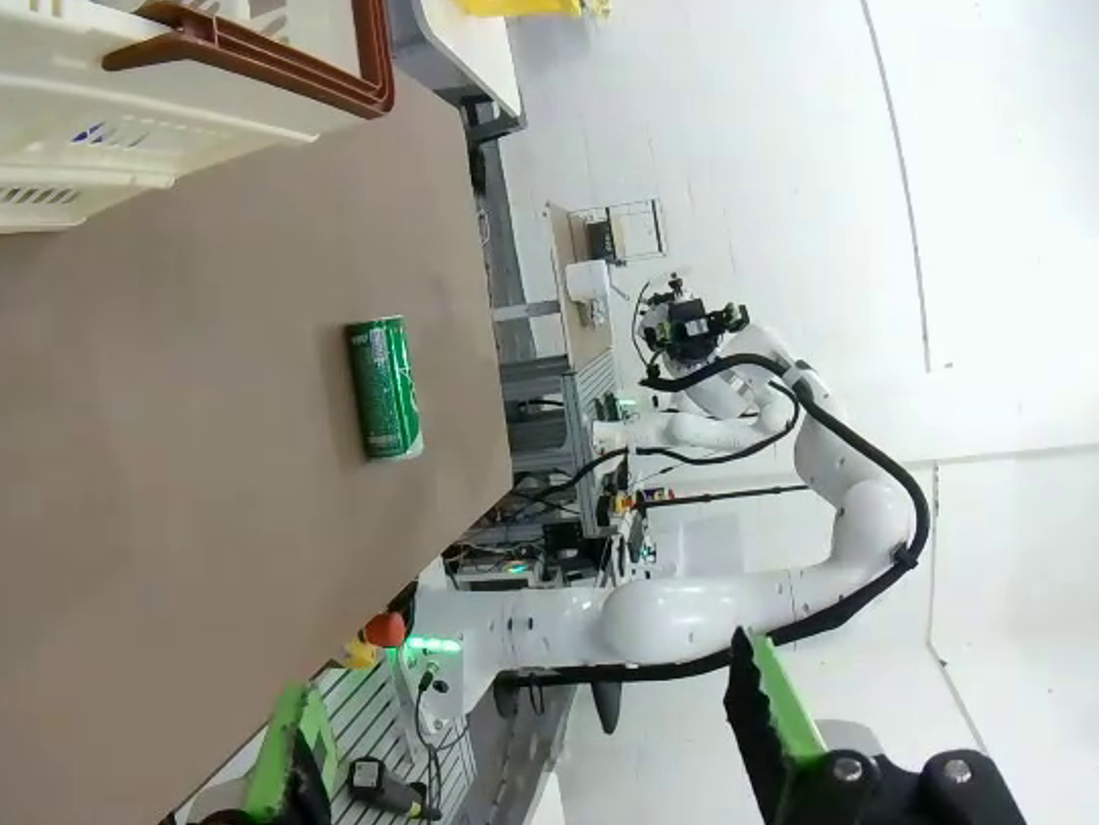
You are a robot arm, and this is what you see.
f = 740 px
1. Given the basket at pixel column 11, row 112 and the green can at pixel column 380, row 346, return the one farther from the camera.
The green can.
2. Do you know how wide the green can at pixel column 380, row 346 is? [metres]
0.053 m.
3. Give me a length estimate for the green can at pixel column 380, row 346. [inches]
5.0 in.
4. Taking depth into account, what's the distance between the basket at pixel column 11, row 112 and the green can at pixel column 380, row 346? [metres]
0.493 m.
